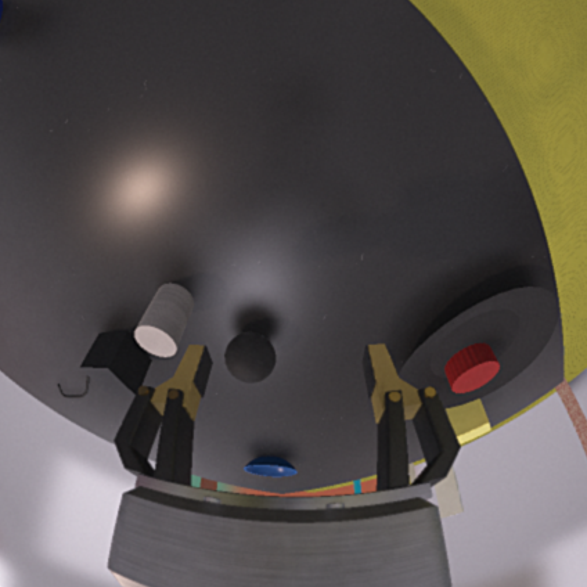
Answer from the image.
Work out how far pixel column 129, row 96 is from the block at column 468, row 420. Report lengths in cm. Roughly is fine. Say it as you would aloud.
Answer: forty-six centimetres
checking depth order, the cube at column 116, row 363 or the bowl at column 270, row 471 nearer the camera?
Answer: the cube
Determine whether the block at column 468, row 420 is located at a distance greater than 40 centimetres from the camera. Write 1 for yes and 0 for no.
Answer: 0
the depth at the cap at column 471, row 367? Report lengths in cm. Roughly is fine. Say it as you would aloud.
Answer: twenty-one centimetres
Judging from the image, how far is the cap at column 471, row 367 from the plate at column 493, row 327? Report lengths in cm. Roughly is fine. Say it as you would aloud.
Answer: four centimetres
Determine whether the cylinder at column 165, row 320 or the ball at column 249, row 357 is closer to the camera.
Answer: the cylinder
